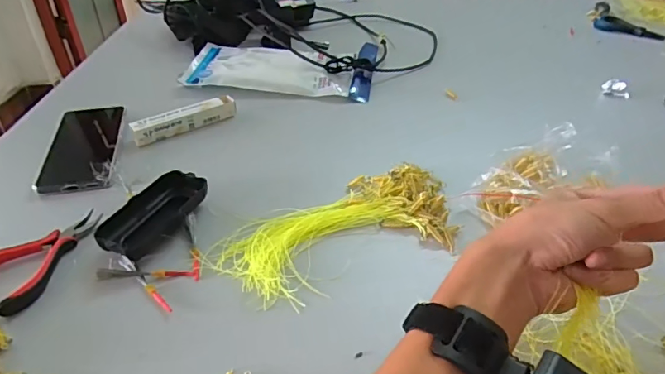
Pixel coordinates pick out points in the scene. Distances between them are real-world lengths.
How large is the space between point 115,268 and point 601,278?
0.371 m

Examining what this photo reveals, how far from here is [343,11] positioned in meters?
0.933

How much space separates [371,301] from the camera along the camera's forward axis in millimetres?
385

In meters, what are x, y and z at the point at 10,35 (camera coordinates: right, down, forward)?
(-1.163, -0.545, 1.685)

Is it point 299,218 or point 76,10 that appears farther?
point 76,10

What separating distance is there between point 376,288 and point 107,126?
376 mm

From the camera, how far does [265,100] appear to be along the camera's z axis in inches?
25.18

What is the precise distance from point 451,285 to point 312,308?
13.5cm

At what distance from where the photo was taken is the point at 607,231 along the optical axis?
29.2 centimetres

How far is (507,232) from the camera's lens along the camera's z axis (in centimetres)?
29.7

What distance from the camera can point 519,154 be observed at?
54.0 centimetres

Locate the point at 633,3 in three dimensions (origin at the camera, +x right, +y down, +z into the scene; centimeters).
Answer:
(63.9, -38.8, 98.9)

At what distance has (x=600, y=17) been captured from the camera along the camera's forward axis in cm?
92.6

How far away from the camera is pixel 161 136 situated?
56.3 centimetres

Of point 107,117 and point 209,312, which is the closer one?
point 209,312

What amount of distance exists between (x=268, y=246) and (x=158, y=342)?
0.117 meters

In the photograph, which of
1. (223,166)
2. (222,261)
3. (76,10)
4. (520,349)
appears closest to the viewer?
(520,349)

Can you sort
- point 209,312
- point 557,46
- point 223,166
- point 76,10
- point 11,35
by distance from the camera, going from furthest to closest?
point 76,10 → point 11,35 → point 557,46 → point 223,166 → point 209,312

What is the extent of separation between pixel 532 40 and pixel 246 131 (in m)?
0.620

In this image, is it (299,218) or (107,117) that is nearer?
(299,218)

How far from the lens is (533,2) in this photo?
98.3 cm

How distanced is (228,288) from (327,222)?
0.111 metres

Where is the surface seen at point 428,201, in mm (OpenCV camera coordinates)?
(95, 14, 459)
